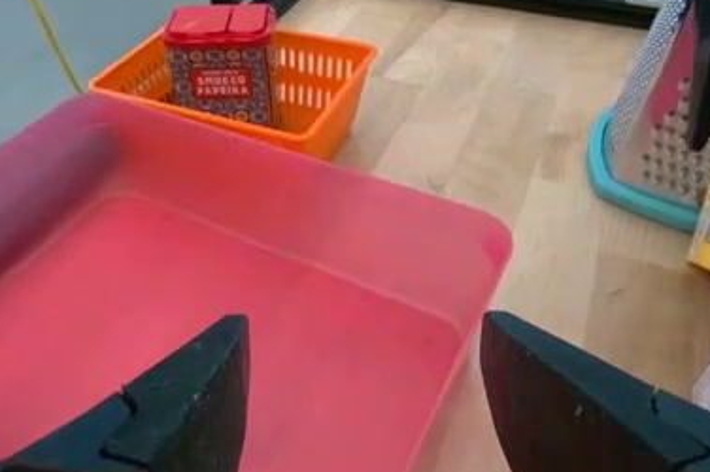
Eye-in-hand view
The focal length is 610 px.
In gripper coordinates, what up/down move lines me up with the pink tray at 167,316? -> Shift 3.7 inches down.
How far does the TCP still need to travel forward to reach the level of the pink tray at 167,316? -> Close to 7.1 inches.
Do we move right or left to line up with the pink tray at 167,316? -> Hmm, left.
